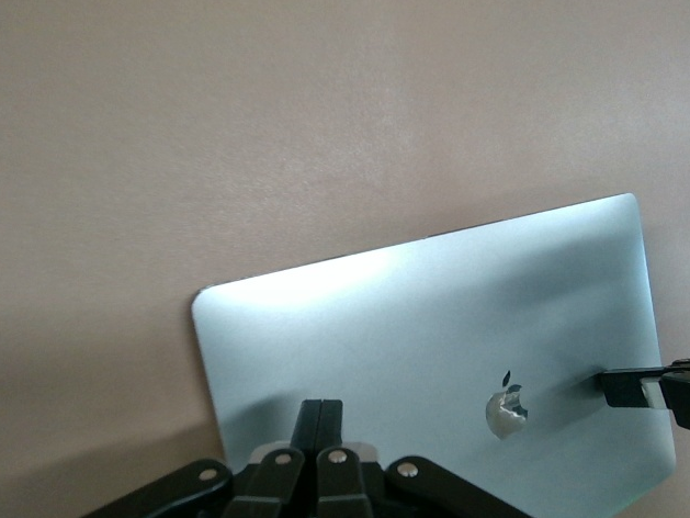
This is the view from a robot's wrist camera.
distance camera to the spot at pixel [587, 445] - 10.9 inches
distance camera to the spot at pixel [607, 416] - 11.2 inches
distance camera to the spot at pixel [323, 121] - 8.4 inches
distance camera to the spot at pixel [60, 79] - 6.7 inches
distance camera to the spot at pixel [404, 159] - 9.1 inches
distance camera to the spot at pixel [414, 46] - 9.3 inches
